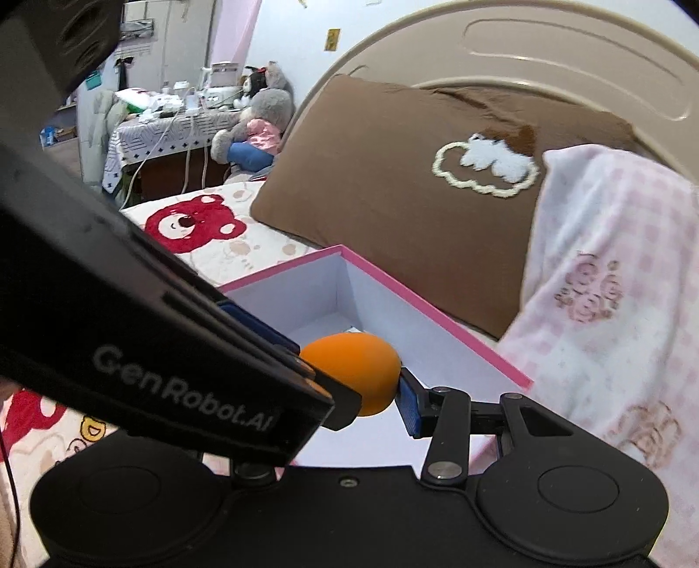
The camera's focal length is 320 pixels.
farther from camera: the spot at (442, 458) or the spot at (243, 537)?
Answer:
That's the spot at (442, 458).
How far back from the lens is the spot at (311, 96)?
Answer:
Maybe 32.1 inches.
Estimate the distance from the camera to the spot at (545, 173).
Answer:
It's 12.3 inches away.
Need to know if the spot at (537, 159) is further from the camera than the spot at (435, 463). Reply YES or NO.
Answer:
YES
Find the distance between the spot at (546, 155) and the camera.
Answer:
Close to 11.7 inches.
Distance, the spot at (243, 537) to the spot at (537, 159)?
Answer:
Roughly 16.9 inches.
